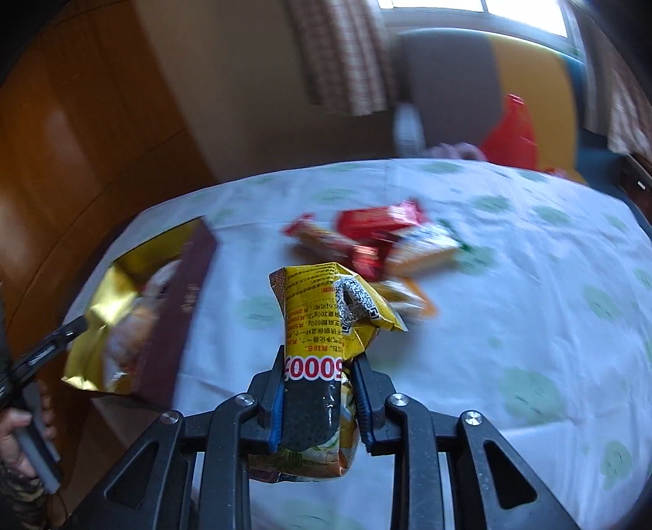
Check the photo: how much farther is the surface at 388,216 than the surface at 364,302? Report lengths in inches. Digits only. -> 7.2
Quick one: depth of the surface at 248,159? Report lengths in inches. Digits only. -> 59.3
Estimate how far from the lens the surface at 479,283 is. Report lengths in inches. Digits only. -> 8.4
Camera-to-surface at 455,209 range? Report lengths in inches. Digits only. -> 11.4
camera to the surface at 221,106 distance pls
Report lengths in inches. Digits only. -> 47.7
